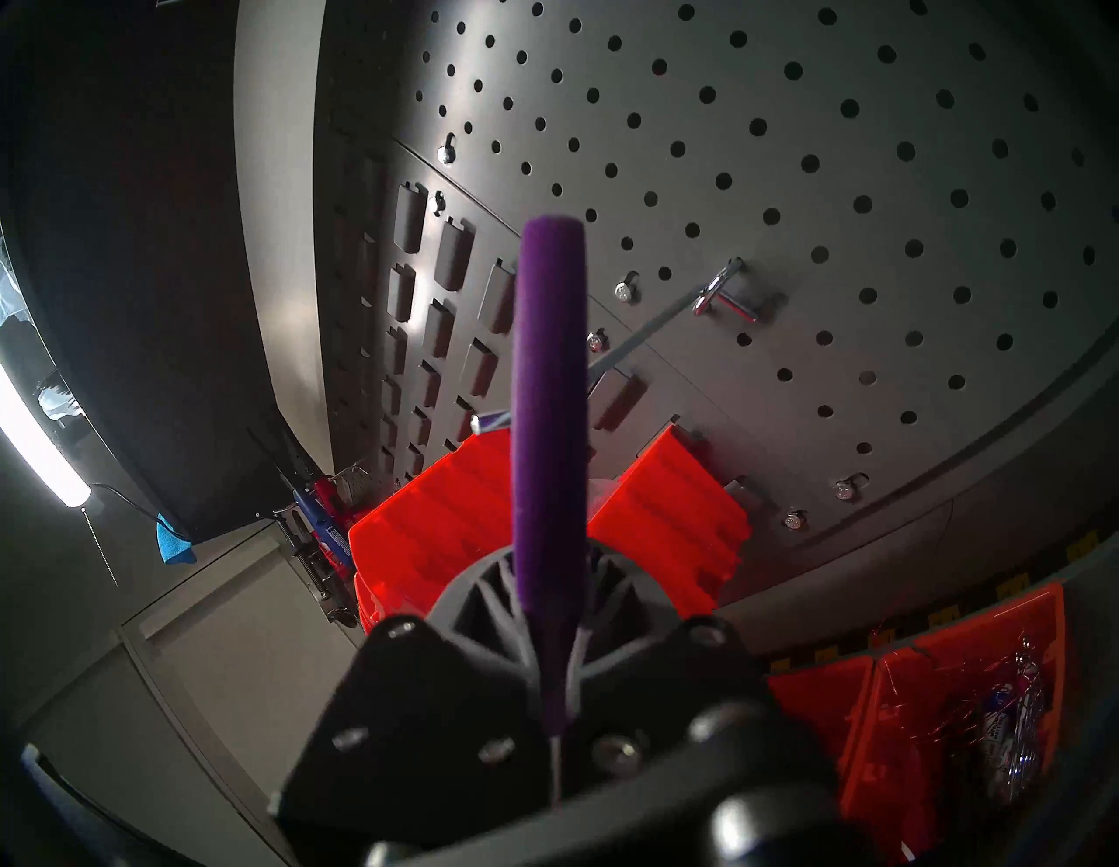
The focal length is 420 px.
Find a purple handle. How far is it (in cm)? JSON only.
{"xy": [548, 394], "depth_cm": 7.4}
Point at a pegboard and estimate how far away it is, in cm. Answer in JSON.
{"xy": [848, 182], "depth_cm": 13.9}
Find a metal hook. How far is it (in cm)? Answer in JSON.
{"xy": [718, 286], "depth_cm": 17.9}
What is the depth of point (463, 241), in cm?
28.0
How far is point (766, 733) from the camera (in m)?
0.051
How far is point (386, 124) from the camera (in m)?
0.275
